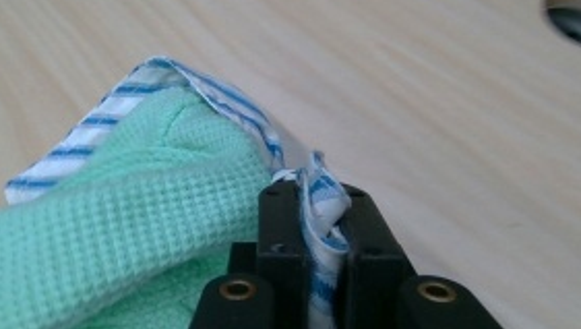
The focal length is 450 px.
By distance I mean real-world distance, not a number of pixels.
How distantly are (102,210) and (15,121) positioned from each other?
0.129 meters

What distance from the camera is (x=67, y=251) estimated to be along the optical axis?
0.358ft

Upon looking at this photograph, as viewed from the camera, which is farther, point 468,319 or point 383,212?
point 383,212

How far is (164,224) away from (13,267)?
3.8cm

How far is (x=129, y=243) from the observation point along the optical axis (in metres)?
0.114

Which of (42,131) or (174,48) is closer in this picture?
(42,131)

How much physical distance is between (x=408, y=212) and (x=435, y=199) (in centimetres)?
1.3

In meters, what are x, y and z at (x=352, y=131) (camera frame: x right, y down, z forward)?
(0.028, -0.015, 0.205)

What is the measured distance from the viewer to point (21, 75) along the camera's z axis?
221mm

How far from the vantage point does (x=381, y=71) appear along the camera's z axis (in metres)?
0.222

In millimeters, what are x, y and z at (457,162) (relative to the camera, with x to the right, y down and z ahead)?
(72, -1, 198)

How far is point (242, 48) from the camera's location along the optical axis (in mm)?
229

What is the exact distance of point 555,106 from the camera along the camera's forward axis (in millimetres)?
213

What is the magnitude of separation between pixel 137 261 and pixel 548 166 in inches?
6.81

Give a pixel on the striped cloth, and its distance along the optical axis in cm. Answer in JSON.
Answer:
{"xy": [323, 278], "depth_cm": 8.5}

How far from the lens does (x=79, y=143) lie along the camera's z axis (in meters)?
0.184

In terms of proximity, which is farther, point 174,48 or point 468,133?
point 174,48

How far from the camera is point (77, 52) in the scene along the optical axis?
228mm
